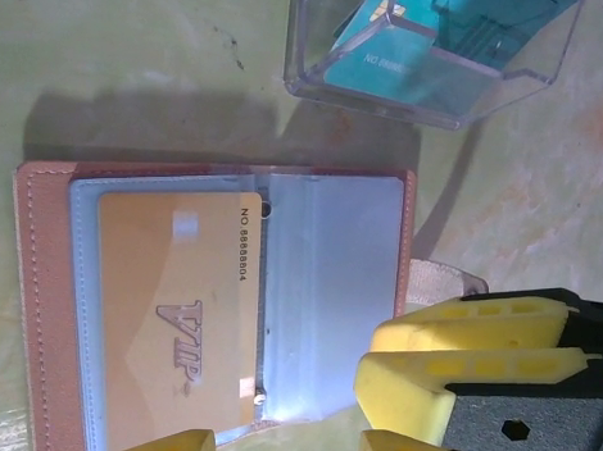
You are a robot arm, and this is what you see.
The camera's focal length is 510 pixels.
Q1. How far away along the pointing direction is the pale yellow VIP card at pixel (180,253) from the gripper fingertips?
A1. 7.0 cm

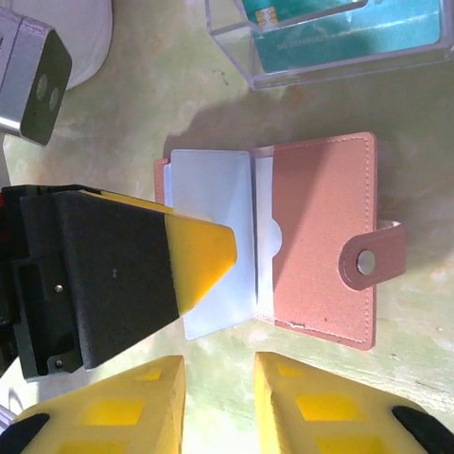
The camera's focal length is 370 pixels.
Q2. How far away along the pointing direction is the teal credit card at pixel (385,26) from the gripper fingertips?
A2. 11.5 cm

